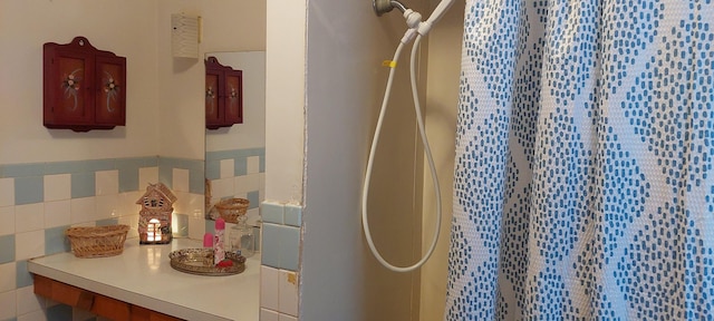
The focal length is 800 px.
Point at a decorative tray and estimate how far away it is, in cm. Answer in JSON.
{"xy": [204, 262], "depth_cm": 274.1}
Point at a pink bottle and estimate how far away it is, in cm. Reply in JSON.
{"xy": [219, 241], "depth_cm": 269.2}
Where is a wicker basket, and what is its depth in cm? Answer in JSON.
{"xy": [97, 241], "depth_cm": 280.2}
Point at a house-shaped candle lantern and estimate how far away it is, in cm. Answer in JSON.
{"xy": [155, 214], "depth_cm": 299.4}
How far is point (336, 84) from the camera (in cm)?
213.6
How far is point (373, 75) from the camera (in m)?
2.27
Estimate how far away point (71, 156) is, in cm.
284.3
